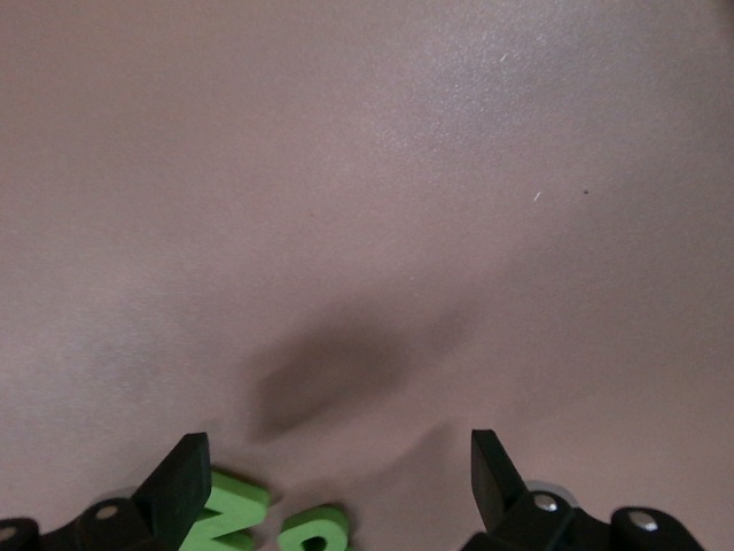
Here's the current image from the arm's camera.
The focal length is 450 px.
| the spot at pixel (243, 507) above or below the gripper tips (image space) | below |
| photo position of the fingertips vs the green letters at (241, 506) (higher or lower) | higher |
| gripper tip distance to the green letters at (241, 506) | 1.8 in |
